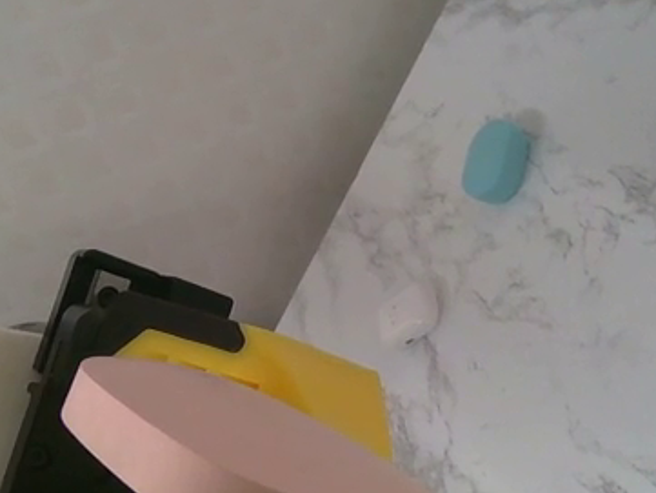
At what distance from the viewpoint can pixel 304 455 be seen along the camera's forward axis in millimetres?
85

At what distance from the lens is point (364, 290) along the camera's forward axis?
0.643m

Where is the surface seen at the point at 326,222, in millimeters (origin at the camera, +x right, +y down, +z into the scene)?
(-3, -25, 805)

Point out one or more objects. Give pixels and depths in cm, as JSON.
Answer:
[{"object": "lid", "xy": [246, 464], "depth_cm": 7.5}, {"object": "teal case", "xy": [496, 159], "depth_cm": 52.3}]

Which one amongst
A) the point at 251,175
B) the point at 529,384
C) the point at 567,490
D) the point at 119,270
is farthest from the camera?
the point at 251,175

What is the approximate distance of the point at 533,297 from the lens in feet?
1.586

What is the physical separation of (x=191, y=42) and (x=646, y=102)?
1.304 feet

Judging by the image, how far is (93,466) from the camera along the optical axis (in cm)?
16.3

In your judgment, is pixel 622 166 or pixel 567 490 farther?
pixel 622 166

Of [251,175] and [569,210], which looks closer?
[569,210]

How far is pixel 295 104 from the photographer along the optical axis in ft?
2.429

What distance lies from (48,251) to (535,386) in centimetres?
47.1

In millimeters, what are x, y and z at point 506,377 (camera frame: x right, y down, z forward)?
(118, 87, 477)

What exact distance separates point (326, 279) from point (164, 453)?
2.067 ft

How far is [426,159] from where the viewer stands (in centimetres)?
63.6

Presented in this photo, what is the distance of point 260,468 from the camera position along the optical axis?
76 mm

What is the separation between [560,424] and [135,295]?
1.143 ft

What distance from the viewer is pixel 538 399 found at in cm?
45.0
